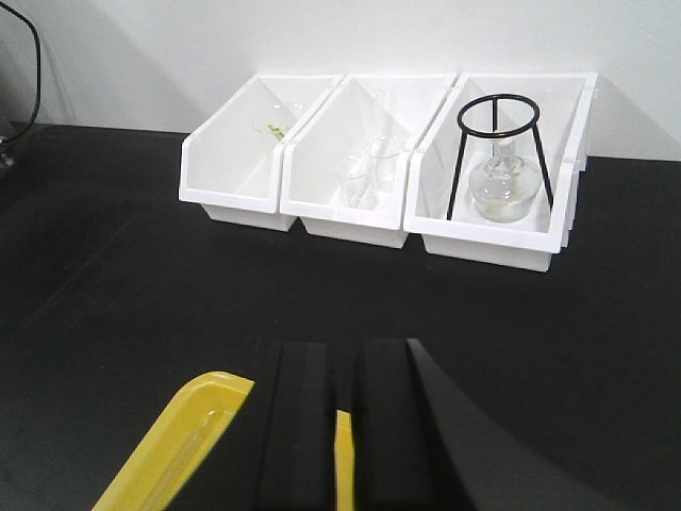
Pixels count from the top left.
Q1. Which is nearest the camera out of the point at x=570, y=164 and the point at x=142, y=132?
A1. point at x=570, y=164

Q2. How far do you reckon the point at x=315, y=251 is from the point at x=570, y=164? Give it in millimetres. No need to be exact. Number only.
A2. 298

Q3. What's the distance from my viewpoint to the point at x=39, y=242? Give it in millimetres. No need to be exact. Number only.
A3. 787

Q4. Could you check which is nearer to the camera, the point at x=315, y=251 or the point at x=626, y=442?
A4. point at x=626, y=442

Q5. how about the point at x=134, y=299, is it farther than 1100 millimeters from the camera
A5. No.

